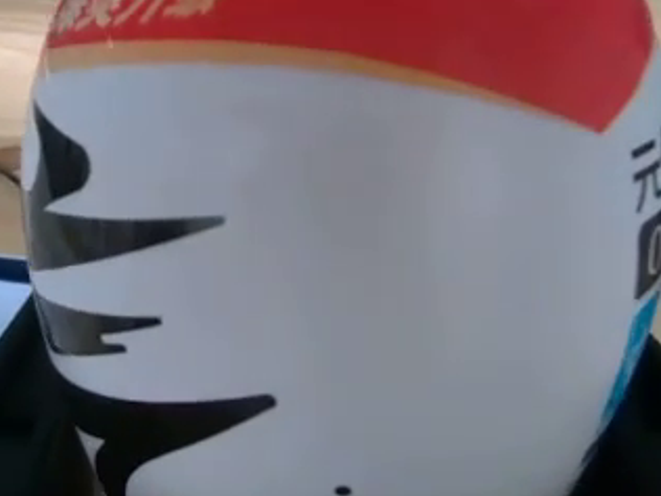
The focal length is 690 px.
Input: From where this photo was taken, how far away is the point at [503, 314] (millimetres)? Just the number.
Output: 66
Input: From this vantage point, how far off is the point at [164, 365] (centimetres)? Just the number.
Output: 6.7
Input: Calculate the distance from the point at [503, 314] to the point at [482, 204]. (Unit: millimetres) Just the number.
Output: 11
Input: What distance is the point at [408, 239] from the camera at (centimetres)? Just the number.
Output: 6.2
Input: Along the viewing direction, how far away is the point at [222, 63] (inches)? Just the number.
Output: 2.3
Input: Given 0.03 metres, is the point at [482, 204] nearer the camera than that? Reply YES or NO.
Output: NO
